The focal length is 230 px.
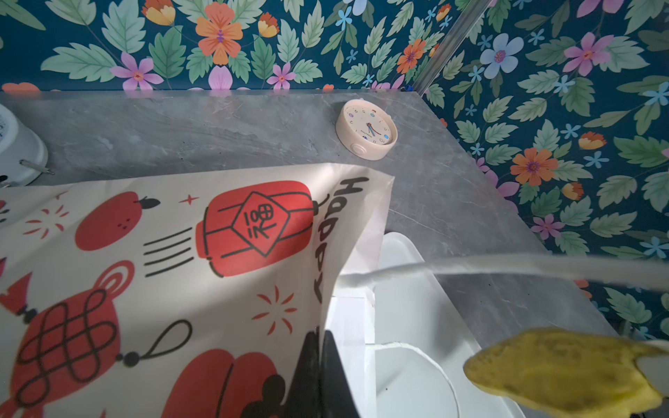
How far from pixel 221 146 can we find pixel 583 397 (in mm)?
467

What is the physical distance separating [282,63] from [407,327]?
48.6 cm

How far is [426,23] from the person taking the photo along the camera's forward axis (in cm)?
56.0

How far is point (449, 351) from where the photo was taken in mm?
318

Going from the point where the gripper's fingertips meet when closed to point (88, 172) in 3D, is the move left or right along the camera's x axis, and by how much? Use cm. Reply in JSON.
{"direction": "left", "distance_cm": 27.2}

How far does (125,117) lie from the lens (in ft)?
1.060

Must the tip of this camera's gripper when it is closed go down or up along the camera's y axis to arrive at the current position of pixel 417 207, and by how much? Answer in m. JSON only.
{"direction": "up", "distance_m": 0.058}

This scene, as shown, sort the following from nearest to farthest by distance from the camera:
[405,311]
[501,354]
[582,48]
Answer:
[501,354] → [405,311] → [582,48]

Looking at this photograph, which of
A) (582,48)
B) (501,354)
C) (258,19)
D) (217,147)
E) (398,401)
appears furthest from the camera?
(582,48)

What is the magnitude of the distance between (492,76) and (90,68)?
0.820 m

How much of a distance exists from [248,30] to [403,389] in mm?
537

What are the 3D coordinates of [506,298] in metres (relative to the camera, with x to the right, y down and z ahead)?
(0.331, 0.145, 0.414)

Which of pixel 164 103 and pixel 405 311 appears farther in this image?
pixel 164 103

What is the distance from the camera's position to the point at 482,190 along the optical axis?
565mm

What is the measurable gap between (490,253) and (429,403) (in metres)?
0.309

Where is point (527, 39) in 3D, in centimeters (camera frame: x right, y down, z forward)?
(46.8, -36.5, 52.7)

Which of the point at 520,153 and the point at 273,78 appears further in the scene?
the point at 520,153

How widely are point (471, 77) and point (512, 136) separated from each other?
0.598ft

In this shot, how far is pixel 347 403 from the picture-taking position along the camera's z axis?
0.062 meters

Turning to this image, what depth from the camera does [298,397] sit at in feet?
0.212

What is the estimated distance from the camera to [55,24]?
10.97 inches

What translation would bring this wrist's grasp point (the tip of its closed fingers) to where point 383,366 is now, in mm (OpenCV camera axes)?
(75, 122, 184)

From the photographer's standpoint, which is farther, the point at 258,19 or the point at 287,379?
the point at 258,19

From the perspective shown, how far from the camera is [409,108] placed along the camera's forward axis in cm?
63.7

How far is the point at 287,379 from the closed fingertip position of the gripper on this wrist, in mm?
41

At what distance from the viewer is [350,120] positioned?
454 mm

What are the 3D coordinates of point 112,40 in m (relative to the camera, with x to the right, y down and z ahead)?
(-0.283, -0.218, 0.315)
